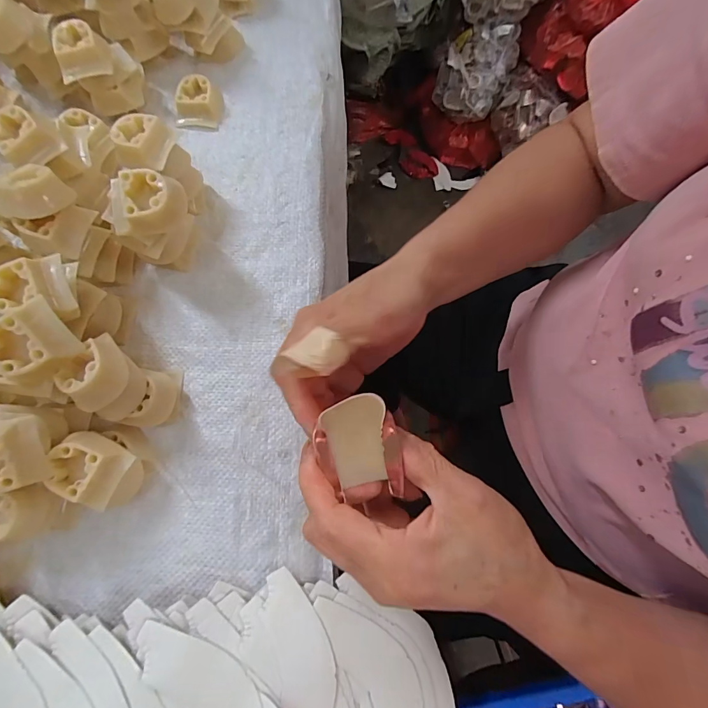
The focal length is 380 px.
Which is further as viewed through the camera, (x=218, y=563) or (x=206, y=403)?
(x=206, y=403)

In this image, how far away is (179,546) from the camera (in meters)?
0.246

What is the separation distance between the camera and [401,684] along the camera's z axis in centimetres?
22.5

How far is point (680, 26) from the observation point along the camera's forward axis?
208mm

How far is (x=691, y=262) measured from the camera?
18.8cm

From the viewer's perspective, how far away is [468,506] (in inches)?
6.69

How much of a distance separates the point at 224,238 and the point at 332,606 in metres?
0.281

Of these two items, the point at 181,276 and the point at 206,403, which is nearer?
the point at 206,403

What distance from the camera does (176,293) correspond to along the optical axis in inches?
11.79

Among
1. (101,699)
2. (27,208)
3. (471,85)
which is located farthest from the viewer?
(471,85)

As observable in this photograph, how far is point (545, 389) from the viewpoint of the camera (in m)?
0.283

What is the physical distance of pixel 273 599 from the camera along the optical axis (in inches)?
8.88

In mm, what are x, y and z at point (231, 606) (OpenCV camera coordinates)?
(-75, 155, 224)

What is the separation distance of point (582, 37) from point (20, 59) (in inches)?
44.38

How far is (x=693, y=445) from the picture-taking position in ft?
0.595

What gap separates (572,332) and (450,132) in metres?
1.144

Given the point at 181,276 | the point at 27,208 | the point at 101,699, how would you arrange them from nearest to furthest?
the point at 101,699
the point at 27,208
the point at 181,276

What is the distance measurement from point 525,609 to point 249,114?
0.411m

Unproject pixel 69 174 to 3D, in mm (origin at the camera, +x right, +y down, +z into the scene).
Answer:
(-207, -130, 275)

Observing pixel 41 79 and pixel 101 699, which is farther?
pixel 41 79

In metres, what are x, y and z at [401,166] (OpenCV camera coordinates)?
(0.142, -0.569, 1.177)

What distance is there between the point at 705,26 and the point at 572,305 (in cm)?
15.2

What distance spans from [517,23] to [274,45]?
3.093ft
